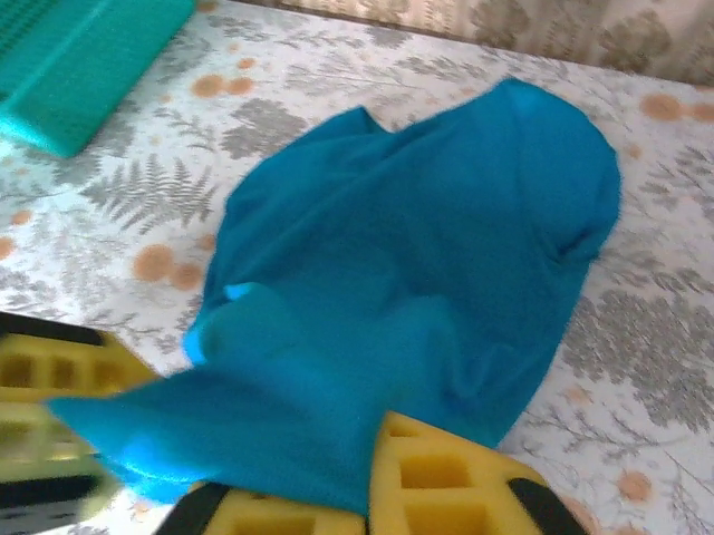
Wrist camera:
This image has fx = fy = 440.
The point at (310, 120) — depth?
Roughly 478 millimeters.

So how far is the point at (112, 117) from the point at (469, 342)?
Roughly 484 millimeters.

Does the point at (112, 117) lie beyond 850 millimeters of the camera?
No.

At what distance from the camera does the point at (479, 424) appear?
Roughly 301 millimeters.

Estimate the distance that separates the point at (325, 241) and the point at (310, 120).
Roughly 183 millimeters.

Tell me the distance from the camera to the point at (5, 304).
Roughly 416 millimeters.

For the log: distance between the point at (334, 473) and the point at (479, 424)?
Roughly 262 millimeters.

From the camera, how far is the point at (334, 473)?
Roughly 67 millimeters.

